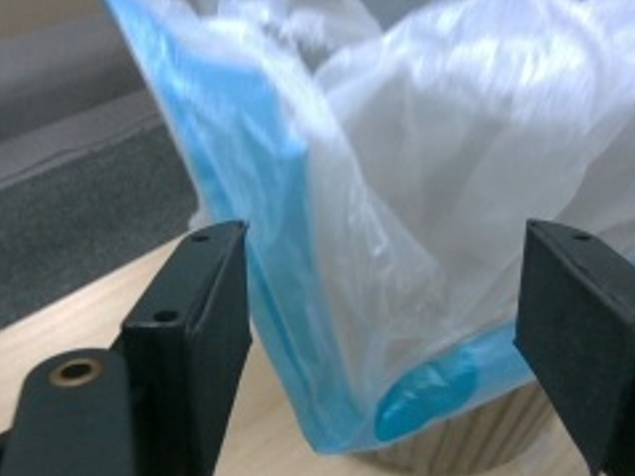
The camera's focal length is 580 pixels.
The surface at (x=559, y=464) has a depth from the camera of 31.9 cm.
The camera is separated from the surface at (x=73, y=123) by 166.6 cm.
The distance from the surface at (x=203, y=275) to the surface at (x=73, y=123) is 175.3 cm.
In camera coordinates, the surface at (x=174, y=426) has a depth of 7.6 cm.
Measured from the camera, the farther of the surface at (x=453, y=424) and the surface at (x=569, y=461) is the surface at (x=569, y=461).
